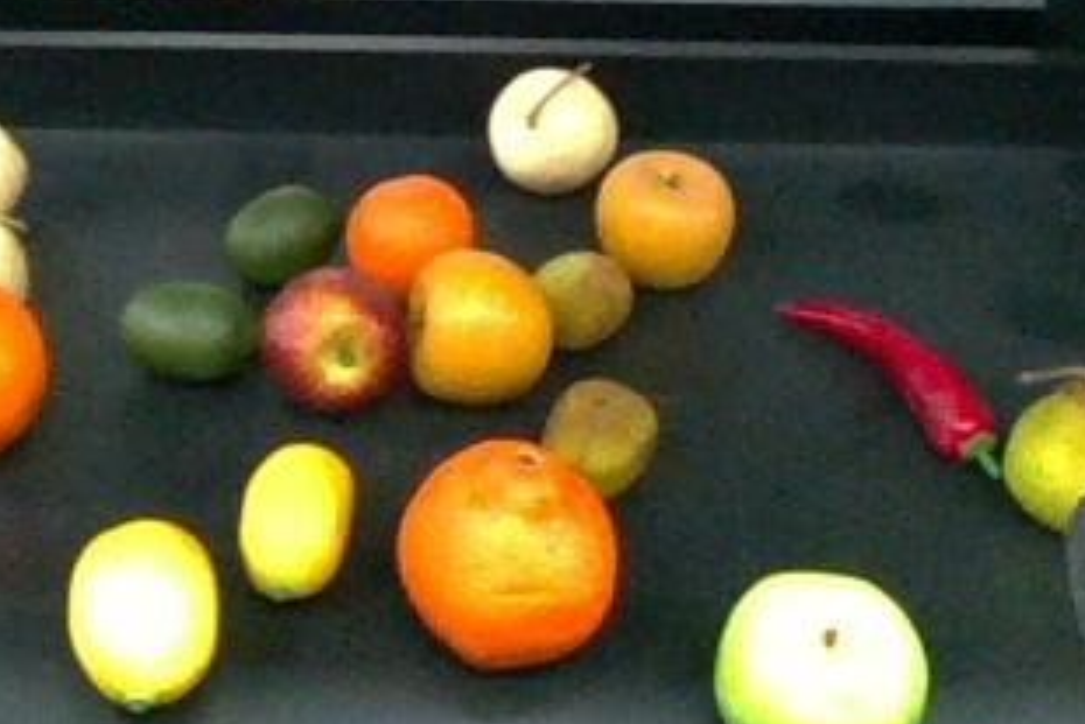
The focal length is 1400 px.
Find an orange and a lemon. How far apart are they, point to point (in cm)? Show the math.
Orange: pixel (505, 547), depth: about 58.8 cm
Lemon: pixel (295, 512), depth: about 64.2 cm
Offset in the image plane: about 9.2 cm
Depth offset = 64.2 - 58.8 = 5.4 cm
Total distance = sqrt(offset in the image plane^2 + depth offset^2) = sqrt(9.2^2 + 5.4^2) = 10.7 cm
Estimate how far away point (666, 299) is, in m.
0.866
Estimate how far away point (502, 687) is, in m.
0.613
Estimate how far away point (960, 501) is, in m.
0.711
